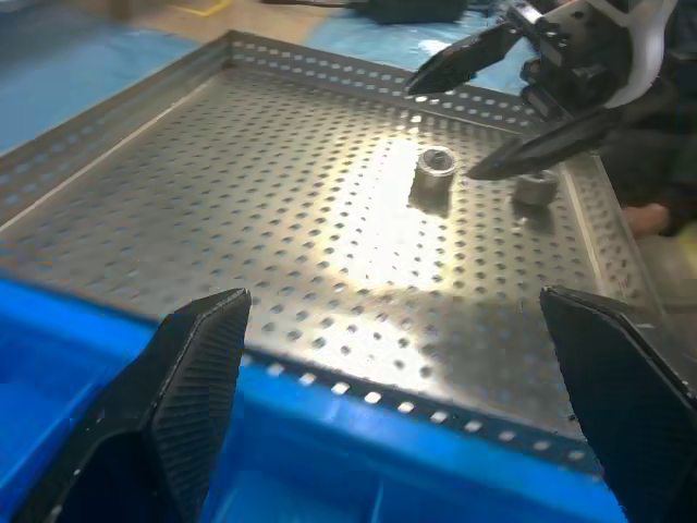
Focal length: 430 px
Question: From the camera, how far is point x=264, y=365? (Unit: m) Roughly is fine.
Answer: 0.23 m

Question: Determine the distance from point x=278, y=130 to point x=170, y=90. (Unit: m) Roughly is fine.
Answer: 0.12 m

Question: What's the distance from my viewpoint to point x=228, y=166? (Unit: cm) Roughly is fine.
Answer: 36 cm

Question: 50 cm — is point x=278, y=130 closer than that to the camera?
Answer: yep

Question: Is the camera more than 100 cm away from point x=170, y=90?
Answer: nope

